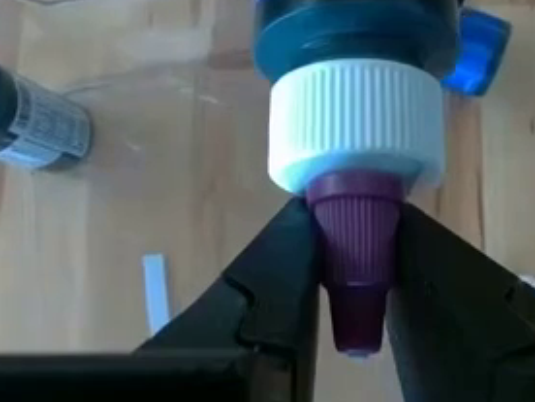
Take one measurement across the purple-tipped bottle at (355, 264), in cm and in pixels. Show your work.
Physical size ≈ 2.6 cm
Edges: (355, 169), (355, 354)
Size in the image = 354 - 169 = 185 px
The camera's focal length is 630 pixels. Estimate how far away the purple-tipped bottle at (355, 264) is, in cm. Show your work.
Depth = focal length * physical size / size in the image = 630 * 2.6 / 185 = 8.9 cm
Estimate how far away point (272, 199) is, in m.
0.284
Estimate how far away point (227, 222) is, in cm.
28.4
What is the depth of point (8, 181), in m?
0.296
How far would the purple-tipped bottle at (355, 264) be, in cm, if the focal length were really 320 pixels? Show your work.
Depth = focal length * physical size / size in the image = 320 * 2.6 / 185 = 4.5 cm
